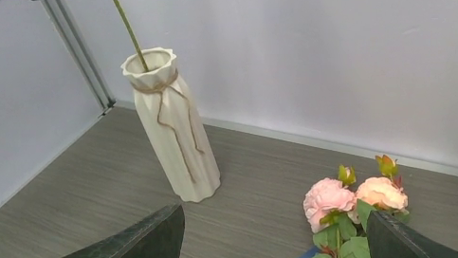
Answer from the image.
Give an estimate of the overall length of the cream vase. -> Approx. 243 mm.
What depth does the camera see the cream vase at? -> Approx. 496 mm.
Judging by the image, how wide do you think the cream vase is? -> Approx. 76 mm.
